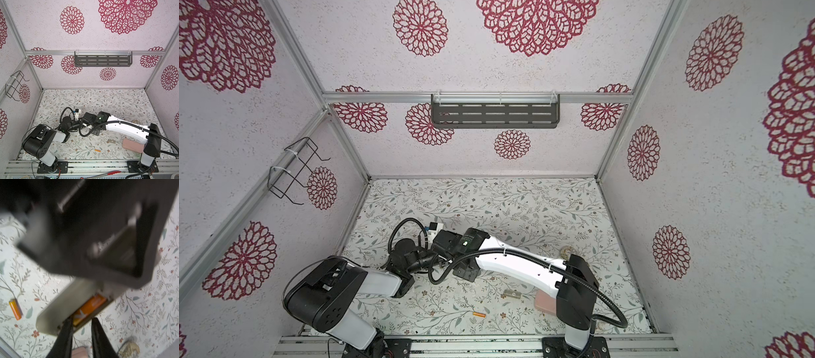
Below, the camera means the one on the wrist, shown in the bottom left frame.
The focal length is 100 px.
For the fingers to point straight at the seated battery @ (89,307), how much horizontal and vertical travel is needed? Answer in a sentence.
I'd say 0.8 cm to the right and 1.2 cm up.
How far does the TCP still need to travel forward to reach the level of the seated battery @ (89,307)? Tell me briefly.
0.6 cm or so.
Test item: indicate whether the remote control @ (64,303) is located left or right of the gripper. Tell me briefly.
Left!
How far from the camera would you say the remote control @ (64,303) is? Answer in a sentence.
That's 8.6 cm.
